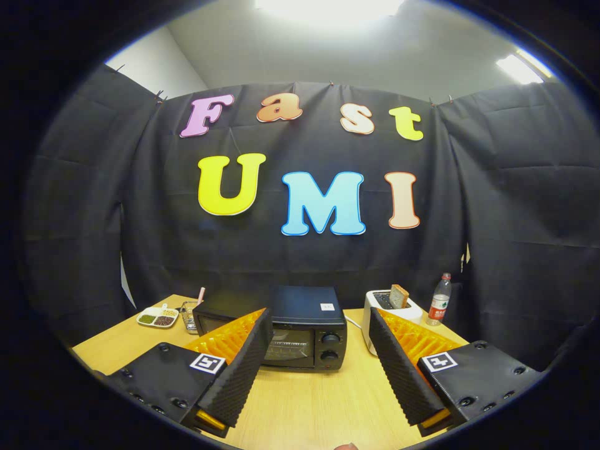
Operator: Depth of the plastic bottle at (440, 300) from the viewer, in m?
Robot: approx. 0.456 metres
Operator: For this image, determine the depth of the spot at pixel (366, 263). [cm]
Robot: approx. 80.1 centimetres
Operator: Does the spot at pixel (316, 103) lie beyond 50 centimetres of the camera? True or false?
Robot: true
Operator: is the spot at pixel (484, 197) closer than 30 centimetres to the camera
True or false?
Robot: false
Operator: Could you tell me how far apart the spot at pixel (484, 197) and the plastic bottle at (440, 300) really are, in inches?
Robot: approx. 19.8 inches
